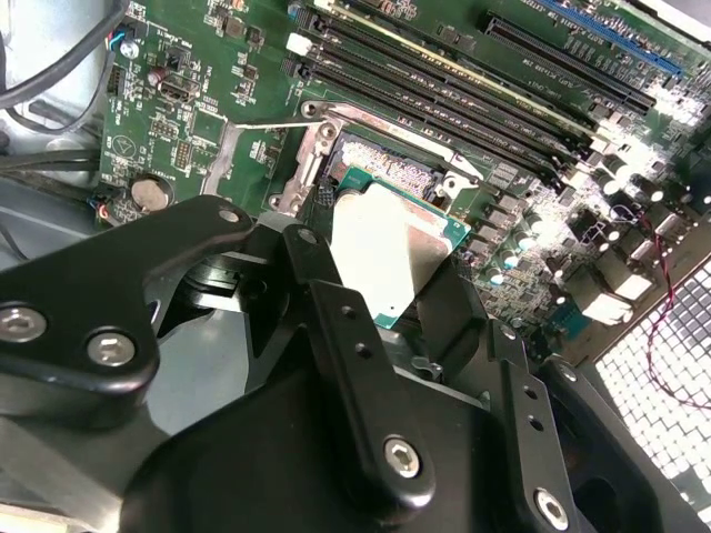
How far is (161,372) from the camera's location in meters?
0.21

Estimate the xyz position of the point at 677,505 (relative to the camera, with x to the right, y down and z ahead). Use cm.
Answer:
(6.3, 4.7, 8.5)

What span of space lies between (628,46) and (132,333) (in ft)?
0.75

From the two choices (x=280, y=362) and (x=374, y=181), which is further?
(x=374, y=181)

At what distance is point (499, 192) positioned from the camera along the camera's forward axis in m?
0.24

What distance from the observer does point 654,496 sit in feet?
0.27

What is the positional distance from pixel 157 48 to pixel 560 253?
0.800 ft

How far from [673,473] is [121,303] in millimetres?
243

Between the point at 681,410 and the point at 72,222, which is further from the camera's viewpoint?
the point at 72,222

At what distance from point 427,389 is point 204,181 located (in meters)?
0.19

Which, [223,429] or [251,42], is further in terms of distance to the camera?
[251,42]

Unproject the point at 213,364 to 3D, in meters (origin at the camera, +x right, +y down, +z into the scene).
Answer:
(-0.073, 0.053, 0.228)

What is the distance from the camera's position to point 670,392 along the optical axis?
0.712ft

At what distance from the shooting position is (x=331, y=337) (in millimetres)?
82

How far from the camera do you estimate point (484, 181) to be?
0.781 feet

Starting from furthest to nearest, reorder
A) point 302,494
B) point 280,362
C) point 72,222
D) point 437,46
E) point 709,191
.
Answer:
1. point 72,222
2. point 709,191
3. point 437,46
4. point 280,362
5. point 302,494

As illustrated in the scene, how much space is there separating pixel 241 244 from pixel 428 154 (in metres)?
0.15

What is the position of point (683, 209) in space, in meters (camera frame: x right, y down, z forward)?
(0.177, -0.029, 0.234)

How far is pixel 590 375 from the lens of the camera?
265mm

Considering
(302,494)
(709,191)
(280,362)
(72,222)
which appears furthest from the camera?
(72,222)

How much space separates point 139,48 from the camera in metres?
0.20

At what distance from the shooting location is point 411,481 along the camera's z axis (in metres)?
0.06

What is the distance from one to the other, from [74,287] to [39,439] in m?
0.02
